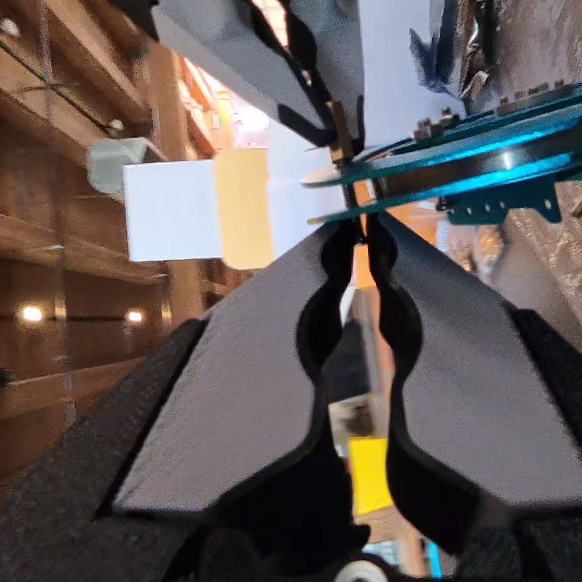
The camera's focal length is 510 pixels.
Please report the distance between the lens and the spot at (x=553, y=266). 24.6 centimeters.
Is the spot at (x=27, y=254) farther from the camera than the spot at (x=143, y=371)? Yes.
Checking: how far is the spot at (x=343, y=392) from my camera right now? 235.4 centimeters.
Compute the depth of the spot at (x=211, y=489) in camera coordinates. 6.9 centimeters.
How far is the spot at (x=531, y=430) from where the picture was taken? 7.0 centimeters.
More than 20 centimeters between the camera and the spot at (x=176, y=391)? No.
